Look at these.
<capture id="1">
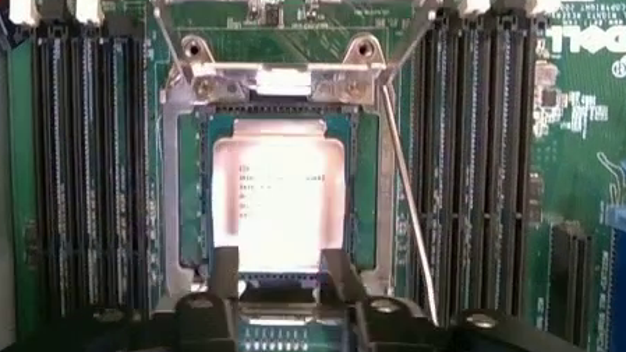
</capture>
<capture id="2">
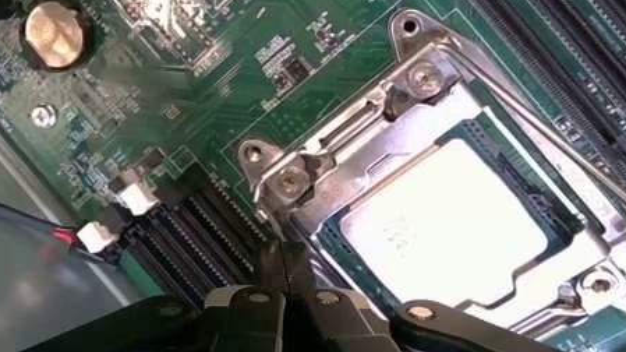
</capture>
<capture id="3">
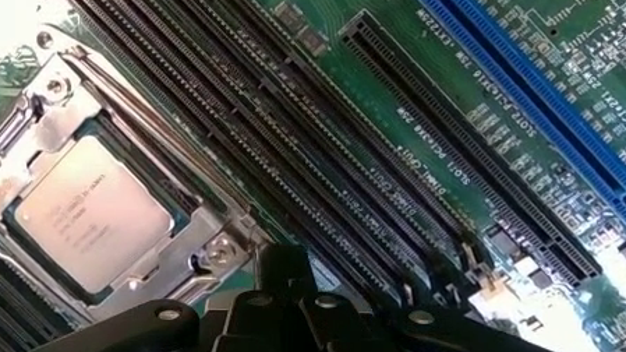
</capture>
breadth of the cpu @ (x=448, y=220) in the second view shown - 1.7 inches.
